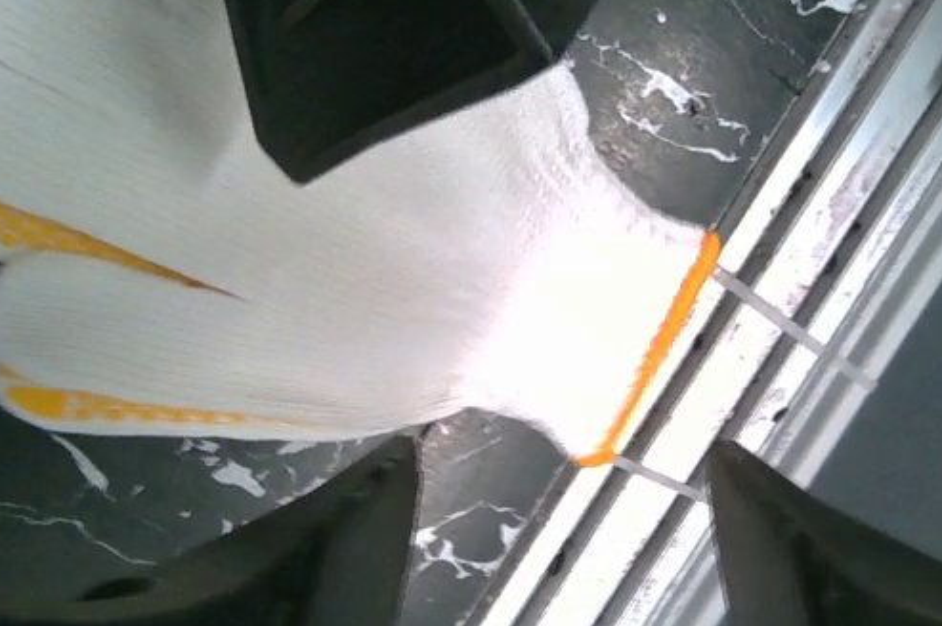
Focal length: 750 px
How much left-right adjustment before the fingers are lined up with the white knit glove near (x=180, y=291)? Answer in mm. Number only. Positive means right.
-94
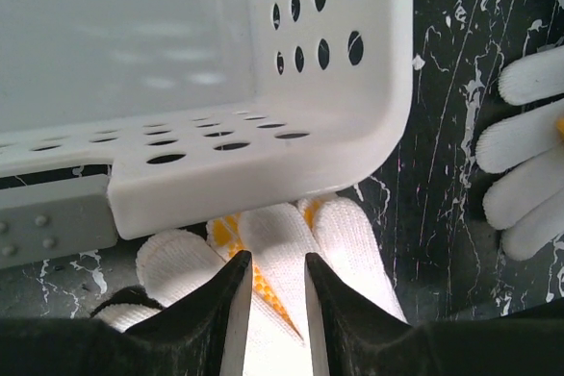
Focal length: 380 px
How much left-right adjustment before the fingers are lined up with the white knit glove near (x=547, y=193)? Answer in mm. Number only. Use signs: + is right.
154
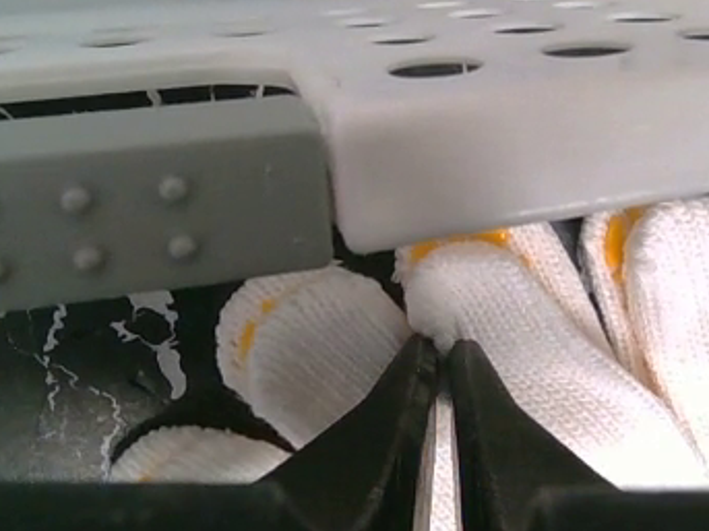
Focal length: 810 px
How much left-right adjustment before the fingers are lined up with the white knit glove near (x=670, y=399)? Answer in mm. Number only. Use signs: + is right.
46
